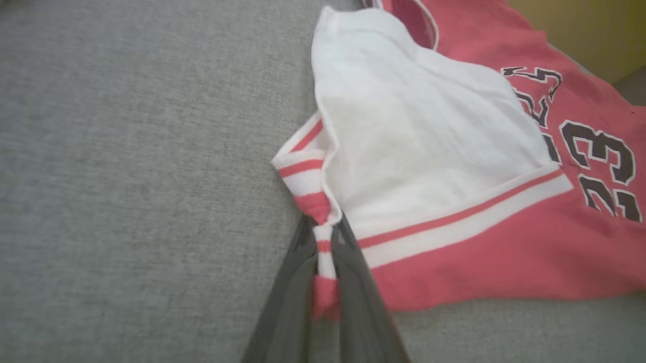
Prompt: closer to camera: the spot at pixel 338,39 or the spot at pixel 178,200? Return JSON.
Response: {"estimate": "spot at pixel 178,200"}

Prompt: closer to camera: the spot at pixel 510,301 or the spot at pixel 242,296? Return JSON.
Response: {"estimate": "spot at pixel 242,296"}

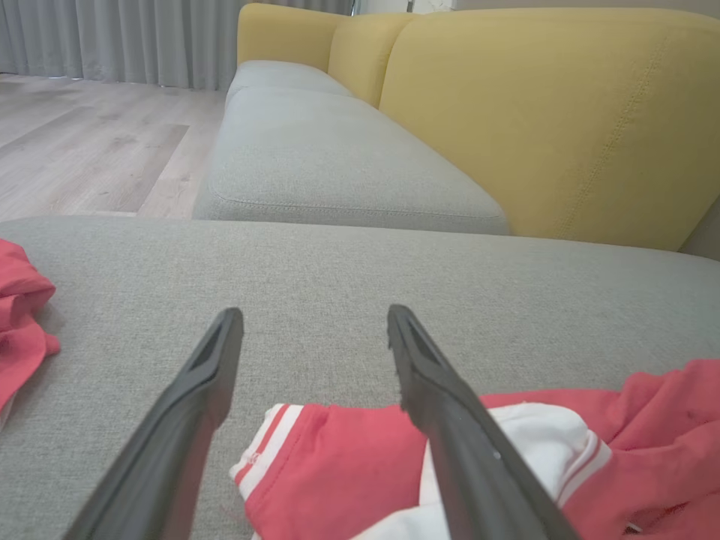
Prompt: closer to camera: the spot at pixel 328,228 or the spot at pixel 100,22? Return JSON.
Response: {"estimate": "spot at pixel 328,228"}

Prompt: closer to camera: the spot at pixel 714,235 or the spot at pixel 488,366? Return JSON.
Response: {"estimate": "spot at pixel 488,366"}

